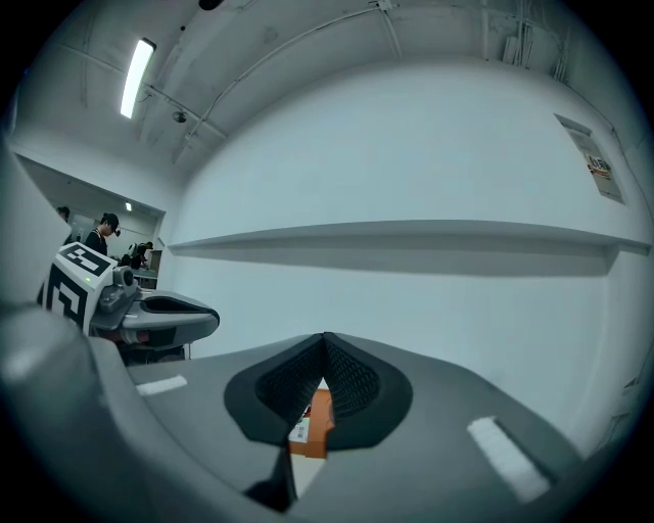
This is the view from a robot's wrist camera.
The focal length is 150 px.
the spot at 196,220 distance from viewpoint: 130.9 cm
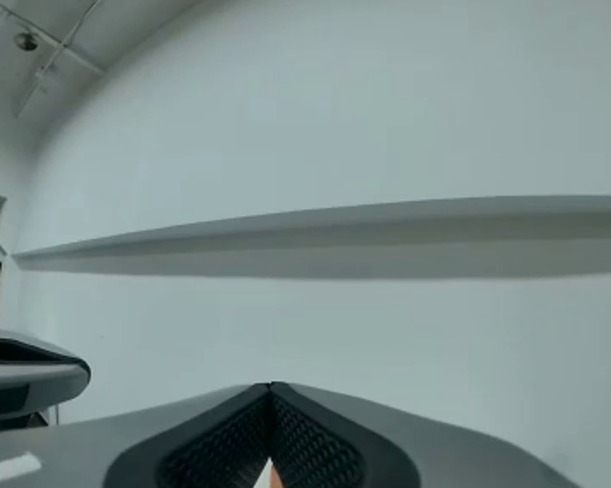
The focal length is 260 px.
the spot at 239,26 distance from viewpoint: 94.4 cm
